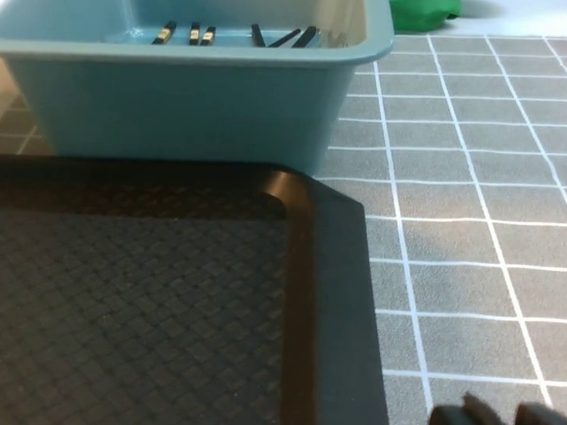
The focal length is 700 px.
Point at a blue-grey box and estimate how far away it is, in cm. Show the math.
Location: (188, 105)
Endpoints: (13, 78), (351, 78)
Size in pixels = 351 − 13 = 338 px
Physical size ≈ 18.2 cm
Distance = focal length × physical size ÷ size in pixels = 700 × 18.2 ÷ 338 = 37.7 cm
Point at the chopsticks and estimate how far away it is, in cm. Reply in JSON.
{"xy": [195, 33], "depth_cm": 61.5}
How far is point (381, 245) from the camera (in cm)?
39.3
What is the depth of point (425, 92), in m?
0.541
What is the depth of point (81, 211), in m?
0.407
